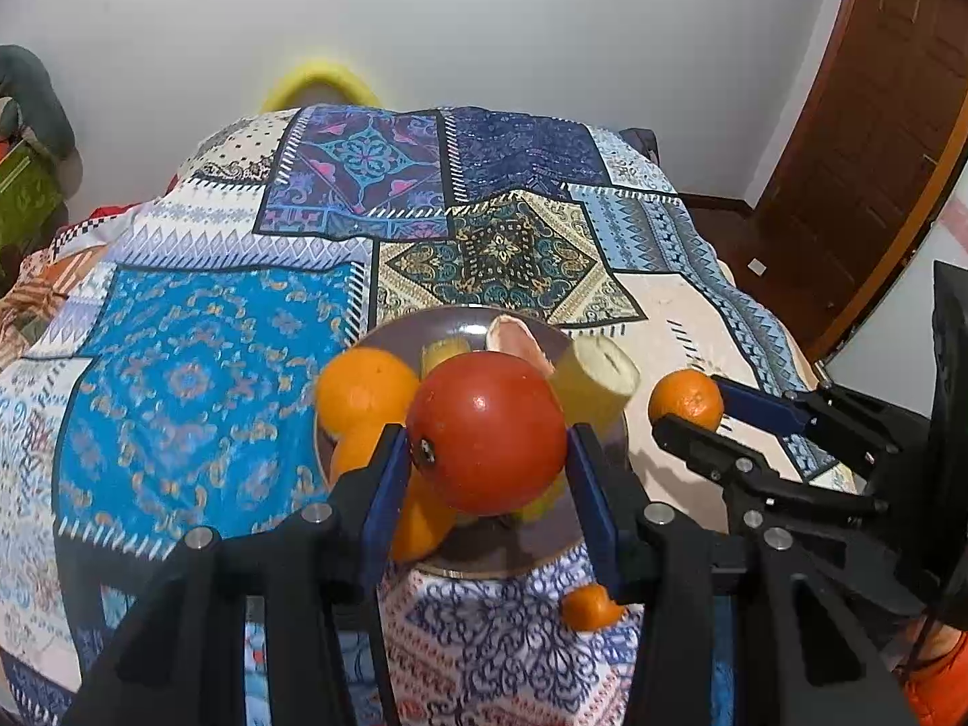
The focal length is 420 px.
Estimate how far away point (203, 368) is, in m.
0.234
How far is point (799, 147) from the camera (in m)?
1.447
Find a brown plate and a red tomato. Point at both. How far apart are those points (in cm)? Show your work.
Brown plate: pixel (490, 546), depth: about 19.7 cm
Red tomato: pixel (487, 430), depth: about 10.0 cm
Gap in the image plane: about 9.0 cm
Depth gap = 19.7 - 10.0 = 9.7 cm
Total distance = sqrt(gap in the image plane^2 + depth gap^2) = sqrt(9.0^2 + 9.7^2) = 13.2 cm
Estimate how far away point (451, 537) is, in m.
0.199
